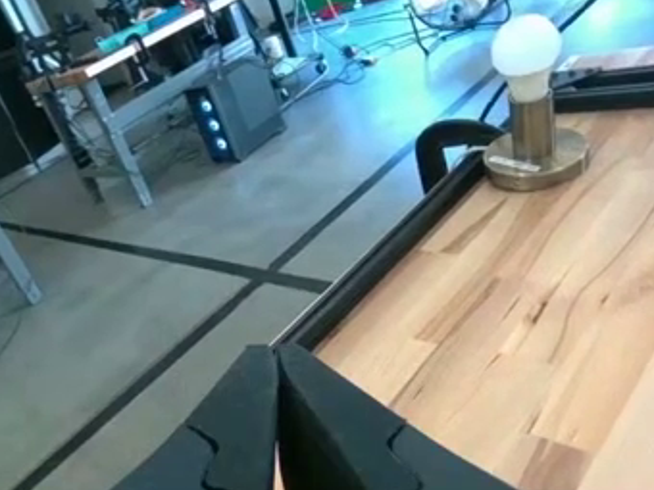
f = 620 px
> What distance is the spot at pixel (624, 62) from the camera at? (Unit: feet) Reply in plain English.
Roughly 2.7 ft from the viewpoint.
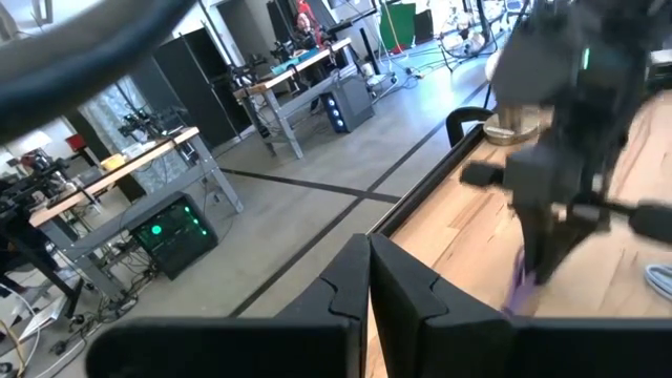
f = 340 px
> What distance is the spot at pixel (395, 64) from the camera at? (Unit: feet) Reply in plain English.
Roughly 16.2 ft from the viewpoint.
